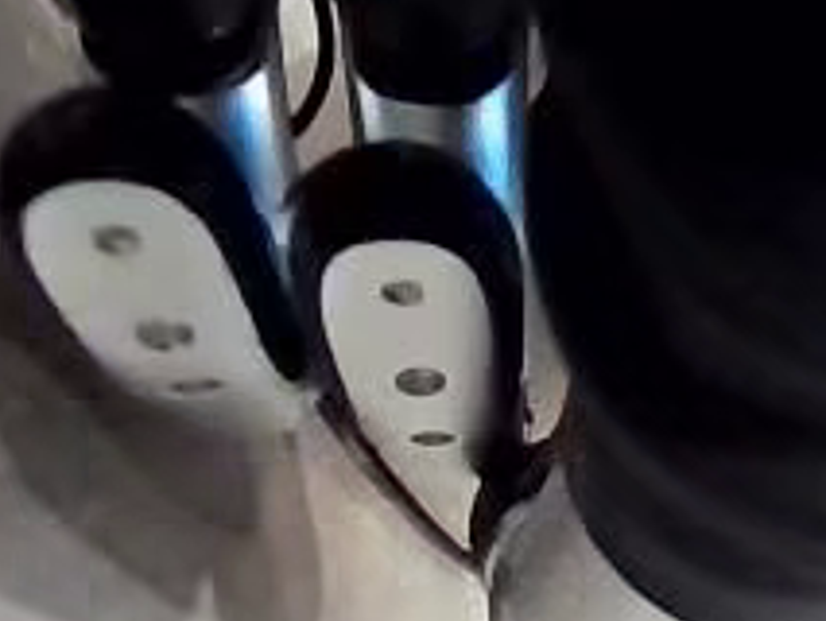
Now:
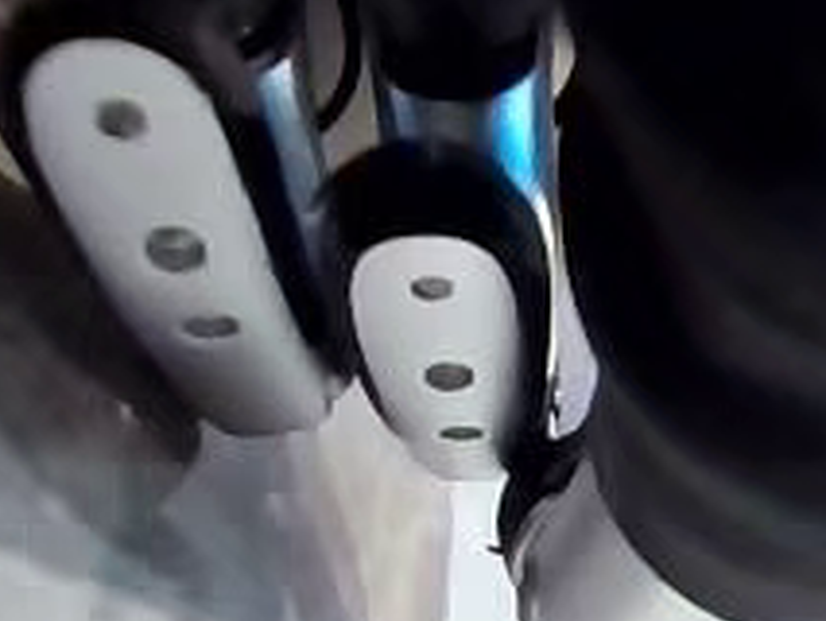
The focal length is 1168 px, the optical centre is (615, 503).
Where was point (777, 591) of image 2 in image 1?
on the gripper
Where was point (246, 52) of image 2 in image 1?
on the gripper
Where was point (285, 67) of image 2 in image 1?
on the gripper
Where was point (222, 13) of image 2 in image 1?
on the gripper
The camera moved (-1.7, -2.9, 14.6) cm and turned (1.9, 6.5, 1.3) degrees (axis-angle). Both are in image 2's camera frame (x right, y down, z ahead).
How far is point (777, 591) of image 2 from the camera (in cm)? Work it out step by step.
Same point in image 1: it moves with the camera, so can't triangulate
Depth by eye ≈ 8.8 cm
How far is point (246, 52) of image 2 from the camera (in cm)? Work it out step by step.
Same point in image 1: it moves with the camera, so can't triangulate
Depth by eye ≈ 8.5 cm
